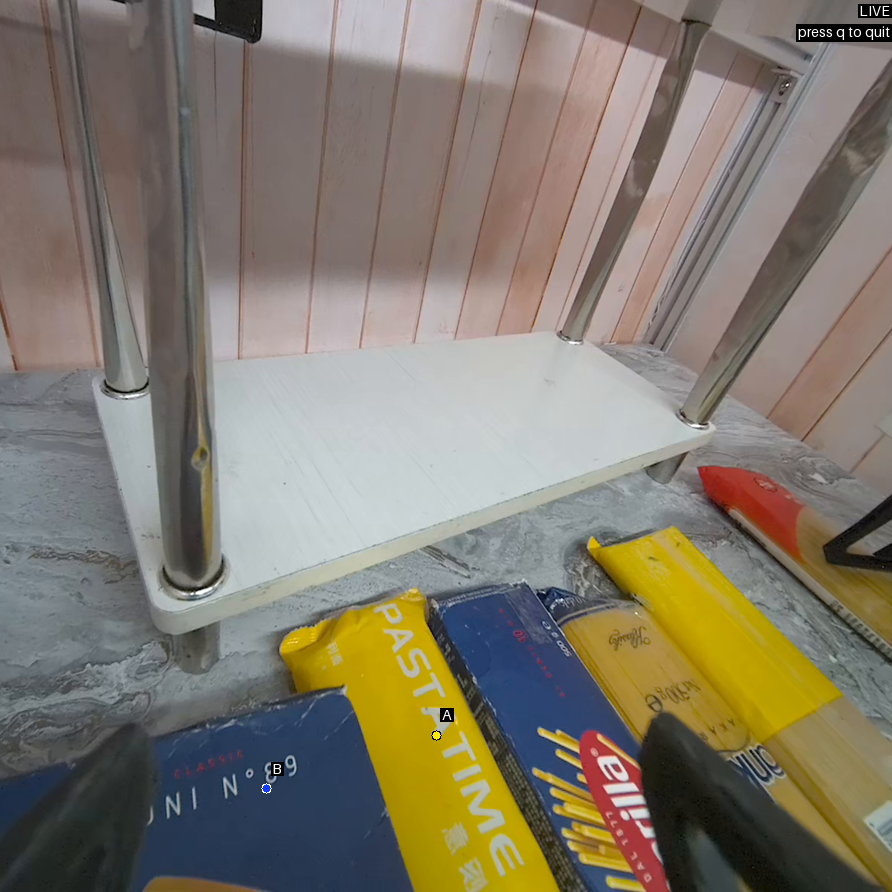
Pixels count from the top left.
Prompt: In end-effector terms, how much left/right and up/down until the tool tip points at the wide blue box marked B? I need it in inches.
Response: 1.7 to the left, 3.4 down

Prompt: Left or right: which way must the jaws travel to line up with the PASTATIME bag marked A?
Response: right

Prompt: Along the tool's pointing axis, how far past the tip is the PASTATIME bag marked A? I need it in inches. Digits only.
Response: 3.7

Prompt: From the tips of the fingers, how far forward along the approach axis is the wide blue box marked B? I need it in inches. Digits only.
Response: 1.9

